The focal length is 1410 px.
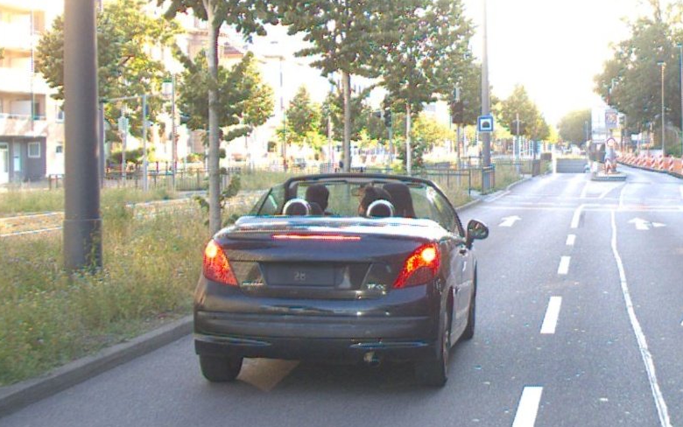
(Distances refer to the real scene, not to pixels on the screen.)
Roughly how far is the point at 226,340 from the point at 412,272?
123 cm

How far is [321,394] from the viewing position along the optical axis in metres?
9.11

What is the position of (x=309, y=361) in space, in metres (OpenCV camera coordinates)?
(-0.19, 0.88, 8.89)

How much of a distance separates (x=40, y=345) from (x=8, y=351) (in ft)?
2.67

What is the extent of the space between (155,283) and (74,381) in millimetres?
3042

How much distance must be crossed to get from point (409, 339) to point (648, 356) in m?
2.79

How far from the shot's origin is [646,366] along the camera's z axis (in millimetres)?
10230

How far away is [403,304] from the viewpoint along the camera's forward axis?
8908 millimetres

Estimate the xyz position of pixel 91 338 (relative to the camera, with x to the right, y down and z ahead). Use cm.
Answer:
(-183, 87, 1072)

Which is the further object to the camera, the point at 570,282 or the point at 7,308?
the point at 570,282

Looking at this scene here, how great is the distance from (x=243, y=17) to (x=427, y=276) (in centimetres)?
1045

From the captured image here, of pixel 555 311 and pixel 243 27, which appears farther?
pixel 243 27

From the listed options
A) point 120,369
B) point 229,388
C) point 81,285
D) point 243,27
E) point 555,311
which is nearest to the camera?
point 229,388

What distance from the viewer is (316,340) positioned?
28.7 feet

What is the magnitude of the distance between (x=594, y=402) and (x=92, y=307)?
507 cm

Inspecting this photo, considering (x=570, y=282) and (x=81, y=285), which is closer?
(x=81, y=285)

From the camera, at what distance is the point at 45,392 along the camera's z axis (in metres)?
9.01

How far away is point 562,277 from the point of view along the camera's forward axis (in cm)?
1725

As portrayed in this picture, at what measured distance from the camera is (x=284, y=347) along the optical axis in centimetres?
887

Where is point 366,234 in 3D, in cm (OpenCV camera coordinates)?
(16, 12, 891)

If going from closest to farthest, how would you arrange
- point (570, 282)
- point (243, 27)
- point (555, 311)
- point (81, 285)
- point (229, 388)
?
point (229, 388)
point (81, 285)
point (555, 311)
point (570, 282)
point (243, 27)

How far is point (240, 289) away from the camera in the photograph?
897cm

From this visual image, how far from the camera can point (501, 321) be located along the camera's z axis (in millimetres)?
12994
